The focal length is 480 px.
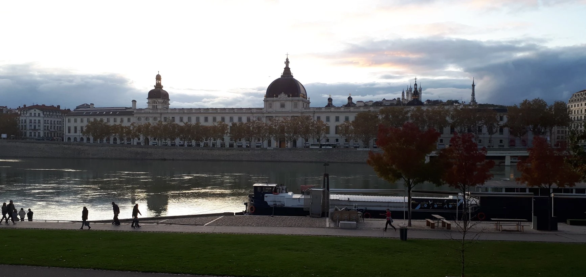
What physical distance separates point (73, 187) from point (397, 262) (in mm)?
41580

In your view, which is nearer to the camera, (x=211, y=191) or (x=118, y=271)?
(x=118, y=271)

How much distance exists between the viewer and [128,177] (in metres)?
57.5

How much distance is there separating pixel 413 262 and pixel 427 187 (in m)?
36.4

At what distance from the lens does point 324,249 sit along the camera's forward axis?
16281mm

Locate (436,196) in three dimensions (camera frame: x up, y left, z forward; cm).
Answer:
(-483, -1196, 4022)

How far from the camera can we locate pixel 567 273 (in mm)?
13422

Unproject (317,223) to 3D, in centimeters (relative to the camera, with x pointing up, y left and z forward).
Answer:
(-408, -116, 2316)

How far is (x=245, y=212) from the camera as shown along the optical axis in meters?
30.1

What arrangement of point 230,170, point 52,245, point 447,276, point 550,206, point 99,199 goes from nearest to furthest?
point 447,276
point 52,245
point 550,206
point 99,199
point 230,170

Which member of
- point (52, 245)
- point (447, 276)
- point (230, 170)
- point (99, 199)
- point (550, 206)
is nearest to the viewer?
point (447, 276)

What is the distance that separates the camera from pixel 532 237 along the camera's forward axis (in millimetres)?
19469

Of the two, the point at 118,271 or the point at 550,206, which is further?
the point at 550,206

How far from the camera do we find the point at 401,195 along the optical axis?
4322 cm

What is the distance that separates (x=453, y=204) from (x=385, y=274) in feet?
57.5

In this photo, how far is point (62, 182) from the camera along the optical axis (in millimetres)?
51906

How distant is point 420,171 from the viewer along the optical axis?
922 inches

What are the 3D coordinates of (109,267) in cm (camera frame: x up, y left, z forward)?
(-359, 512, 1349)

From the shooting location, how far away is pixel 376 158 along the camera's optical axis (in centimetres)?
2409

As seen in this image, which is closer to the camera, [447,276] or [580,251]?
[447,276]

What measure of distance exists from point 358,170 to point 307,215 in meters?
44.3

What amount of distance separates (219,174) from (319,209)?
125ft

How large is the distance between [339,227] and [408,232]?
9.83 ft
